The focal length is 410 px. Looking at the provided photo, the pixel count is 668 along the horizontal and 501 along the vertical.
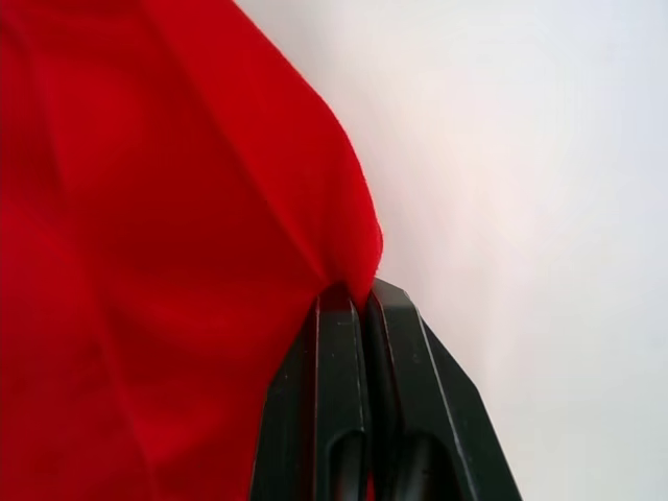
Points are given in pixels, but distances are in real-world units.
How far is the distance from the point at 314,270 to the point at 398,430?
0.04 metres

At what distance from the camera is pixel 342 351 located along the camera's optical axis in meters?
0.07

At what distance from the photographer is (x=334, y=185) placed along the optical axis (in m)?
0.09

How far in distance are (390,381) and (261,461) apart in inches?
0.84

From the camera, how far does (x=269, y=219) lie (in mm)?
96

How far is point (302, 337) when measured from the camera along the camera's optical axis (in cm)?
7.1

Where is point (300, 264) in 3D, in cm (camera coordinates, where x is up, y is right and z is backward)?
(-0.4, -0.8, -9.6)

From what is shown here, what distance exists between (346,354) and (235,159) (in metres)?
0.06

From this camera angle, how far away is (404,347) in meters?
0.07

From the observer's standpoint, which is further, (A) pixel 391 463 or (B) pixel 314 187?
(B) pixel 314 187

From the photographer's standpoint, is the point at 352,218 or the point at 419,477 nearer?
the point at 419,477

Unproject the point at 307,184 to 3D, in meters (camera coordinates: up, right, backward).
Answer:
(0.014, -0.006, -0.094)

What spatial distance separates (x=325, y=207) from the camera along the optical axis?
0.302 ft

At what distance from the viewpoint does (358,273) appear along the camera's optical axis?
3.26 inches

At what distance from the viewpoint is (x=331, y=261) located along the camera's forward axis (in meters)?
0.09

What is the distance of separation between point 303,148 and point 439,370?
57mm

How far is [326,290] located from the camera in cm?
7.9

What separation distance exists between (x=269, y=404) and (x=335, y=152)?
2.18 inches

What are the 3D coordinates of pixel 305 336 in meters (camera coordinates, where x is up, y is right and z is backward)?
(-0.015, -0.005, -0.070)
